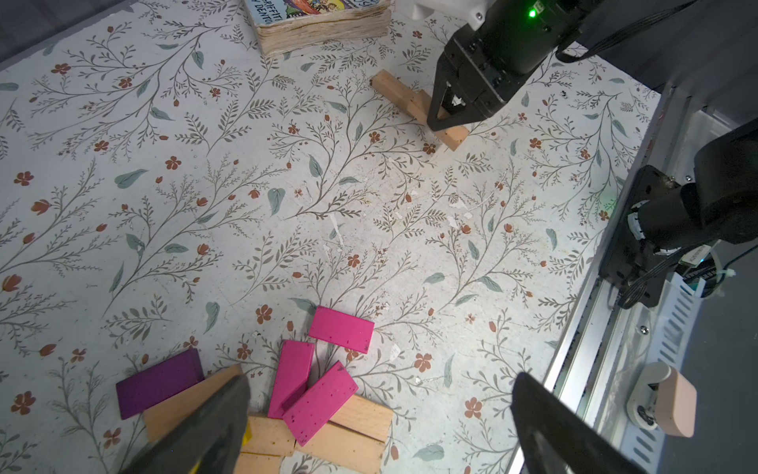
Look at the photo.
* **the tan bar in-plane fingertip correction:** left 6 in, down 5 in
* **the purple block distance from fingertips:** 9 in
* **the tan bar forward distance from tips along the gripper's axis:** 3 in
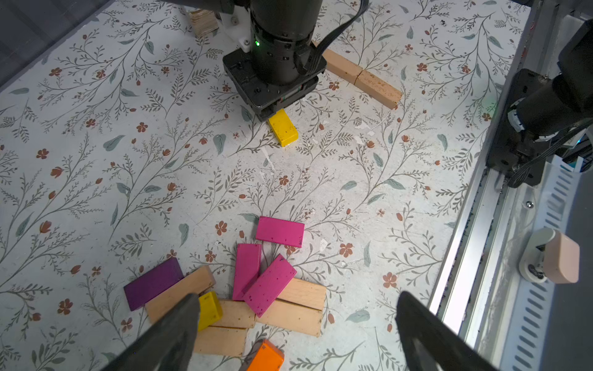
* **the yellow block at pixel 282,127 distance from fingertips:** 10 in
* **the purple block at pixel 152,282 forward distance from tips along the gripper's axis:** 4 in
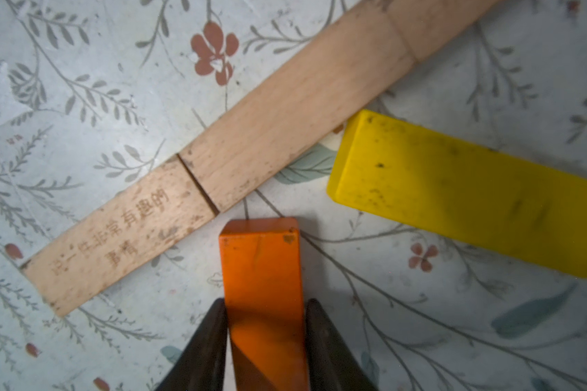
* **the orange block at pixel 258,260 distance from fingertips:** 1 in
